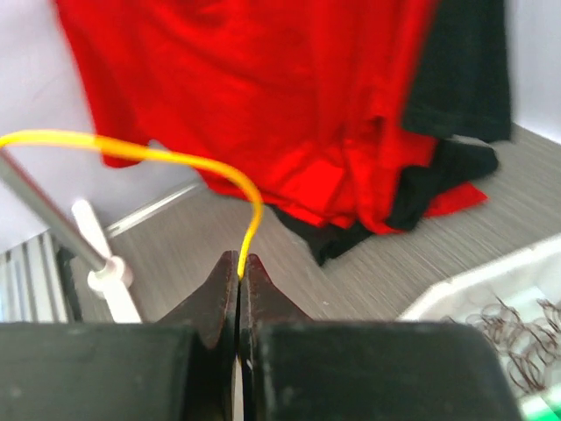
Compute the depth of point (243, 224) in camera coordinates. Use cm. approx. 57.2 cm
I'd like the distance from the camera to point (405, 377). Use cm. approx. 3.2 cm
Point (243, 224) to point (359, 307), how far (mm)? approx. 212 mm
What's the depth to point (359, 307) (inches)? approx. 18.0 in
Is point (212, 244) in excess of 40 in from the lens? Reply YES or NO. NO
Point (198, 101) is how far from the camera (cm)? approx. 47.9 cm
